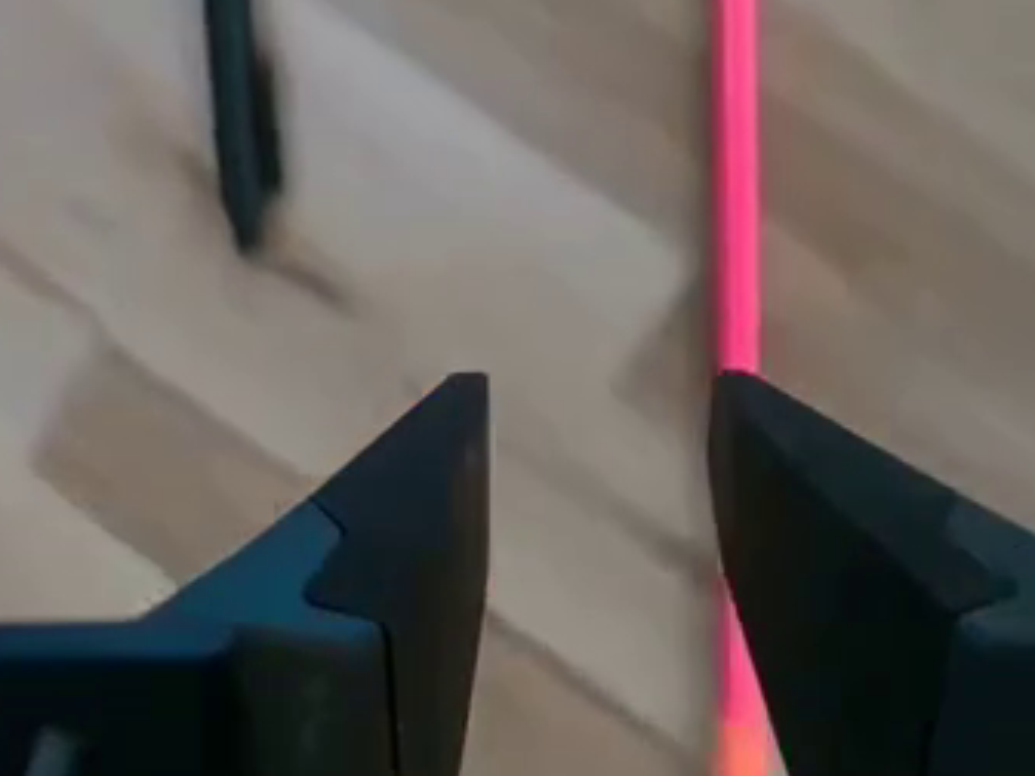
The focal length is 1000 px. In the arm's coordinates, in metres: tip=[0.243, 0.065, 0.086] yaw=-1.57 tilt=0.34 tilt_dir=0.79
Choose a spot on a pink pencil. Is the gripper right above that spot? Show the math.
Pink pencil: at (737, 149)
Spot straight below the gripper: (683, 276)
Error right in the image ~ 0.010 m
Error up in the image ~ 0.026 m
Image right, in the arm's axes = (cos(yaw), sin(yaw)) = (cos(-1.57), sin(-1.57)) = (0.001, -1.000)
Image up, in the arm's axes = (-sin(yaw), cos(yaw)) = (1.000, 0.001)
Move = error right * image right + error up * image up = 0.010 * (0.001, -1.000) + 0.026 * (1.000, 0.001) = (0.026, -0.010) m
Goal = tip + move = (0.243, 0.065) + (0.026, -0.010) = (0.269, 0.055) m
Length of the move = sqrt(0.026**2 + (-0.010)**2) = 0.028 m
Lined up (within 0.02 m)? 0.028 >= 0.02, so no
